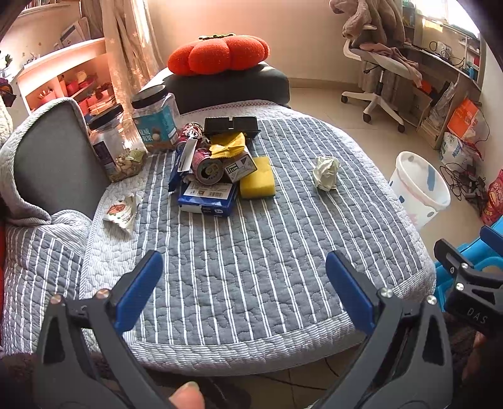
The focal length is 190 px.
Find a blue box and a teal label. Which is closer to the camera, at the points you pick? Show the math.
Blue box: at (215, 199), depth ~ 31.2 cm
Teal label: at (156, 126), depth ~ 38.8 cm
Comparison: 31.2 < 38.8
Answer: blue box
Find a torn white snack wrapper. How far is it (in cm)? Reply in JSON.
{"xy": [121, 213], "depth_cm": 32.3}
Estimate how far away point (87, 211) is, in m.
0.293
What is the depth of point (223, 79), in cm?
54.7
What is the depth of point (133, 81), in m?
1.027
